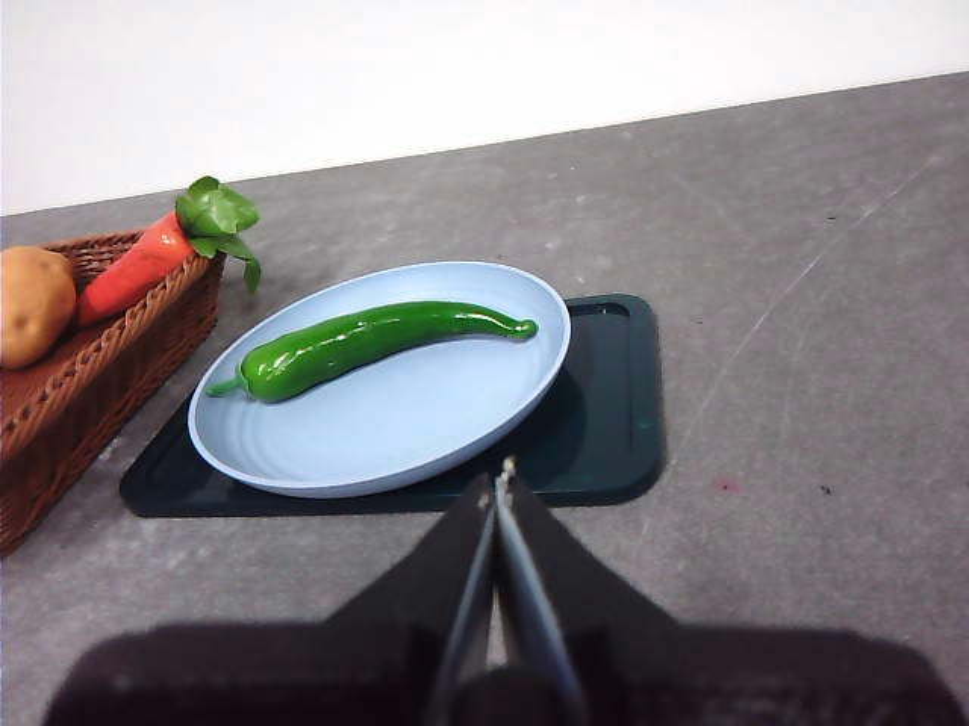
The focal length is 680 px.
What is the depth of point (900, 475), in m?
0.266
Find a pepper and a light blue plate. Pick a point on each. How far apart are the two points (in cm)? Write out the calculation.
Pepper: at (311, 356), depth ≈ 37.1 cm
Light blue plate: at (401, 419), depth ≈ 34.7 cm
Difference in the image plane ≈ 6.2 cm
Depth difference = 37.1 - 34.7 = 2.4 cm
Straight-line distance = sqrt(difference in the image plane^2 + depth difference^2) = sqrt(6.2^2 + 2.4^2) = 6.6 cm
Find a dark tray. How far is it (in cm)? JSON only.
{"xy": [586, 446], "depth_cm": 30.9}
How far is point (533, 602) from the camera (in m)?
0.090
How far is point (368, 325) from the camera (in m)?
0.380
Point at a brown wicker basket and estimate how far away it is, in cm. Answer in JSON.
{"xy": [68, 401], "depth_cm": 32.6}
